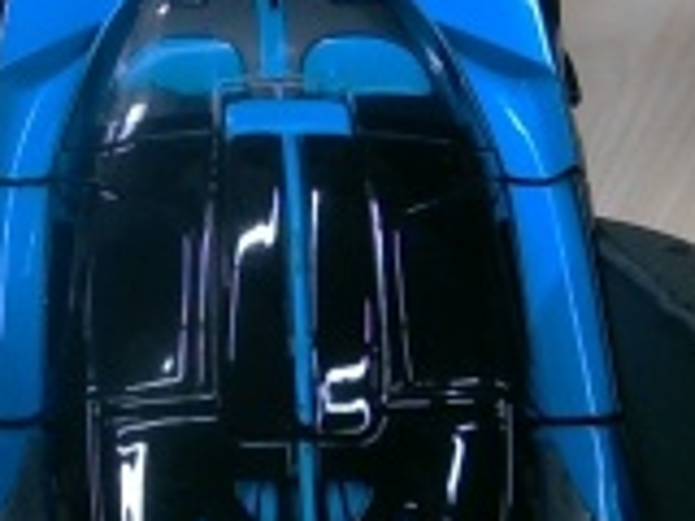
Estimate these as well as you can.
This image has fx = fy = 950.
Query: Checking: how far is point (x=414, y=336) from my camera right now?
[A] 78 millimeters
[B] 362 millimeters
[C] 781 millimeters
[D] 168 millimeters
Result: [A]
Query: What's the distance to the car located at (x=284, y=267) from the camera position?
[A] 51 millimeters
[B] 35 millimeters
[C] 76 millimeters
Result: [C]
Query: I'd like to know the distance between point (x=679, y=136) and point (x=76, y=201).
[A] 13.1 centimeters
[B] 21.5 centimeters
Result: [B]
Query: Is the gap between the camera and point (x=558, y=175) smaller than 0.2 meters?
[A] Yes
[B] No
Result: [A]
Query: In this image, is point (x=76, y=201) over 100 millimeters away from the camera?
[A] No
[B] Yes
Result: [A]
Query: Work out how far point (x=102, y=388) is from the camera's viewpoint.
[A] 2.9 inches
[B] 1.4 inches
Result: [A]
